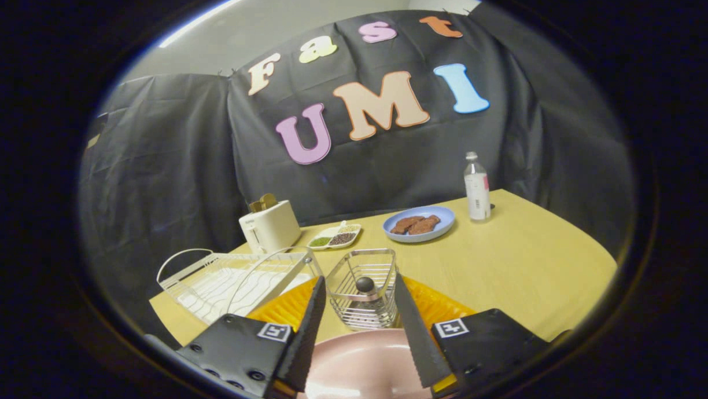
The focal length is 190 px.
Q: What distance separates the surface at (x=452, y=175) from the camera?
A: Approximately 25.3 inches.
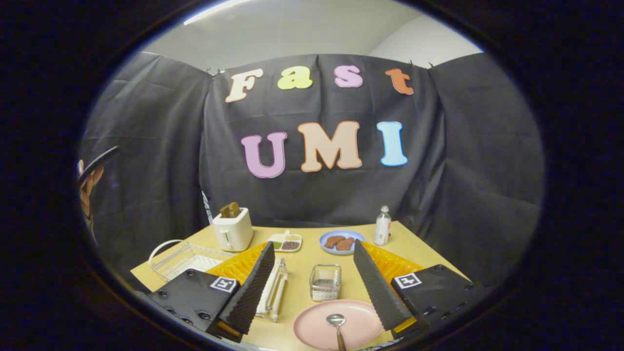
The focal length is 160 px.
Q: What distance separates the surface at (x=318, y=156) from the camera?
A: Approximately 34.3 inches.
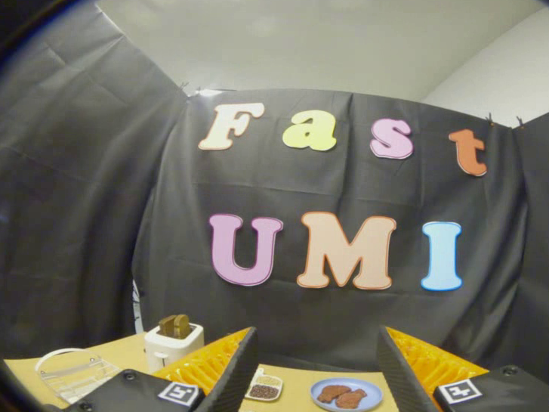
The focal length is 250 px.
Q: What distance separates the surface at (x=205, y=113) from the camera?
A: Approximately 47.2 inches.
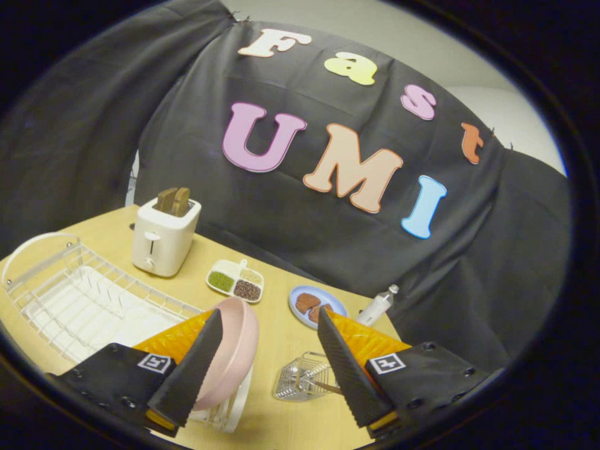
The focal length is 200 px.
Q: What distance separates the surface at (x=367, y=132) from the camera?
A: Approximately 27.6 inches.
